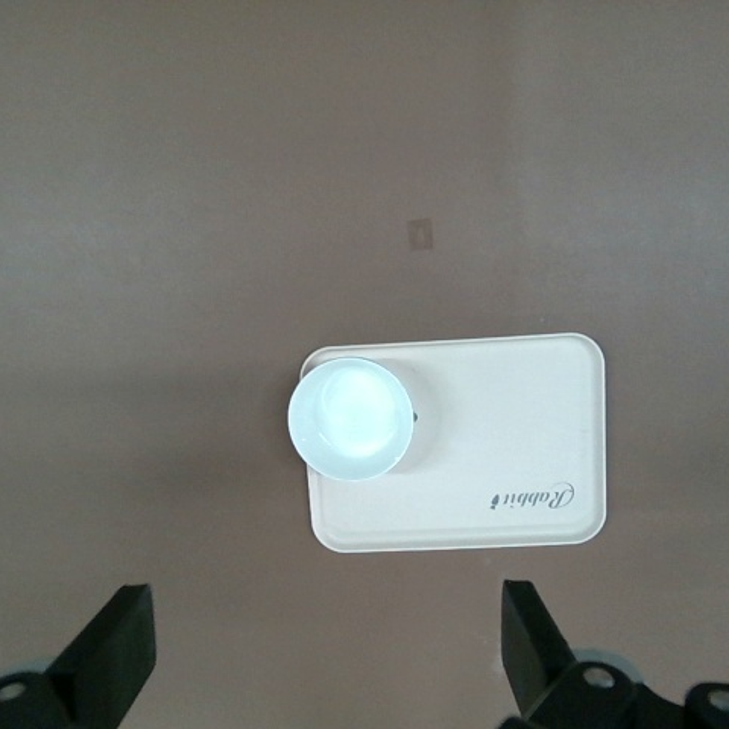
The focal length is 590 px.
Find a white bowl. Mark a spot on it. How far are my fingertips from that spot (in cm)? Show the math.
Where the fingertips would meet: at (330, 593), depth: about 16.4 cm
White bowl: at (351, 410), depth: about 59.2 cm
Ahead = object depth - fingertip depth = 59.2 - 16.4 = 42.8 cm
Right of the fingertips: about -0.6 cm
Down from the fingertips: about -2.2 cm
Distance = sqrt(ahead^2 + right^2 + down^2) = sqrt(42.8^2 + (-0.6)^2 + (-2.2)^2) = 42.9 cm
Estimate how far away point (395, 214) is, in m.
0.58
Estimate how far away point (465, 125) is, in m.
0.57
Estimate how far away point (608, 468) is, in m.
0.60
